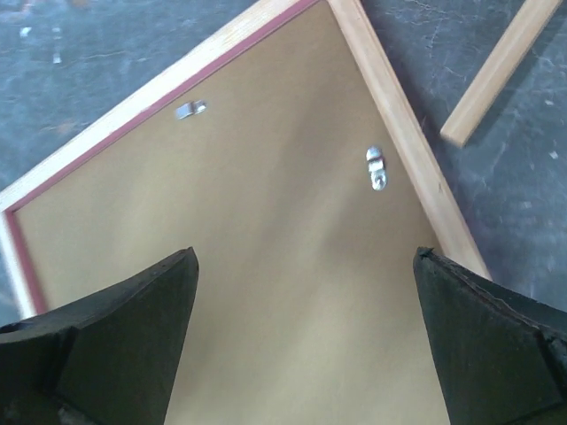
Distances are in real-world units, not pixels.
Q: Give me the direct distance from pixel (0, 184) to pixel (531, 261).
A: 42.2 cm
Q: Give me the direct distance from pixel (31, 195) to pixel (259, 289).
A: 21.6 cm
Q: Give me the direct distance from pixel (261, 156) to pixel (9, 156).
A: 25.5 cm
